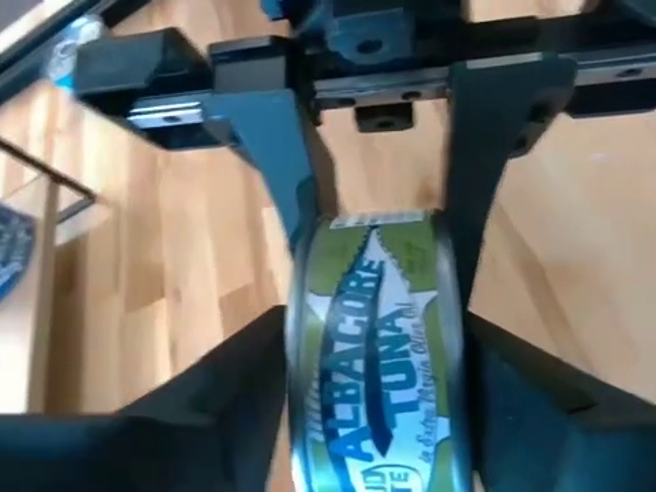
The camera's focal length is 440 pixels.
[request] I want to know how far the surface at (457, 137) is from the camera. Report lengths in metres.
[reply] 0.111 m
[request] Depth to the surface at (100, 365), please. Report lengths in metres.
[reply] 0.315 m
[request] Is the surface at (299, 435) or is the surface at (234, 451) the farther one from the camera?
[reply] the surface at (299, 435)
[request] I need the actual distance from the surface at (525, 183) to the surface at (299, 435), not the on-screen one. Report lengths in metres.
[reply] 0.200 m
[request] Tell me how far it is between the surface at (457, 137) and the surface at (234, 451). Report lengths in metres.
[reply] 0.087 m
